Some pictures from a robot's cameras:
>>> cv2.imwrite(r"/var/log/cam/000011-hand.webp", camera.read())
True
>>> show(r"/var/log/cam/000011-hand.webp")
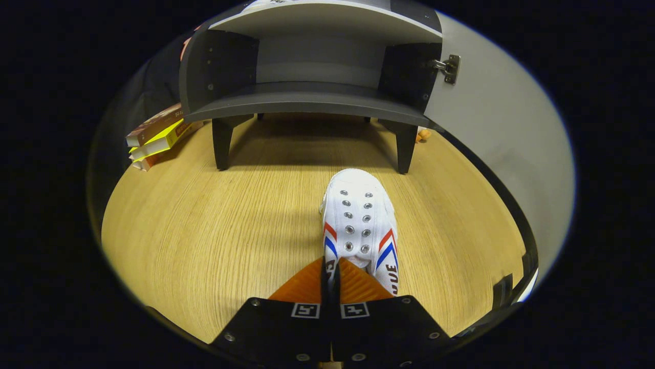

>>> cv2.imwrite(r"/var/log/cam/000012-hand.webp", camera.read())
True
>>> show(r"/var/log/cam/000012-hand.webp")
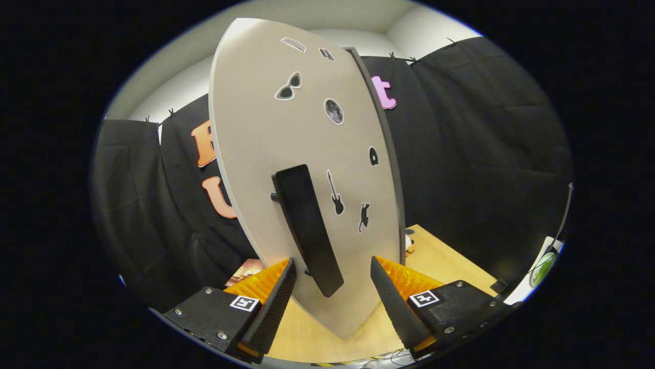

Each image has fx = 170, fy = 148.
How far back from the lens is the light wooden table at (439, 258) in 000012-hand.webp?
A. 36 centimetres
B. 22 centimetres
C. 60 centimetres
C
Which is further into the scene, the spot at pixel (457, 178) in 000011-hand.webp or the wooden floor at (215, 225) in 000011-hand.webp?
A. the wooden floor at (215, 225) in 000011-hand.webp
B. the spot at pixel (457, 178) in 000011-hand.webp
B
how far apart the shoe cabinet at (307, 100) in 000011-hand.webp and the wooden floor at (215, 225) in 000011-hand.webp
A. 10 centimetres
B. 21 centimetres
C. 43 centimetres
B
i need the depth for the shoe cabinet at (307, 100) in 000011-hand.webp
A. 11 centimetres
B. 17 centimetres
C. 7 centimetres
B
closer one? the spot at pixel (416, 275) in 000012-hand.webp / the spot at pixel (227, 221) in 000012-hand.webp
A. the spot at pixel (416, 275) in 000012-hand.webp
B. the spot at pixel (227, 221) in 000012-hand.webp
A
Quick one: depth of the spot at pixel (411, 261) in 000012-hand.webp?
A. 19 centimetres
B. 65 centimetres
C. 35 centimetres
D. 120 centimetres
B
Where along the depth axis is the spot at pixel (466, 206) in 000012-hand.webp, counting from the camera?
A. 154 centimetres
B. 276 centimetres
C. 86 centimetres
C
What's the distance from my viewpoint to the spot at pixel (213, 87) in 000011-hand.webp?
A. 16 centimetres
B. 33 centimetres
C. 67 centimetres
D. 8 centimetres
A
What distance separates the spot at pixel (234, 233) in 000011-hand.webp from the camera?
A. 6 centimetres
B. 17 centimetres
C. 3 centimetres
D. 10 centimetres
B
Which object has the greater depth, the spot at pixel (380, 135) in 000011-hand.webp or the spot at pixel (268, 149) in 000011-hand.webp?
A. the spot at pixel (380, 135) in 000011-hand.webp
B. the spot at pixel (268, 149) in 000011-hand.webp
A
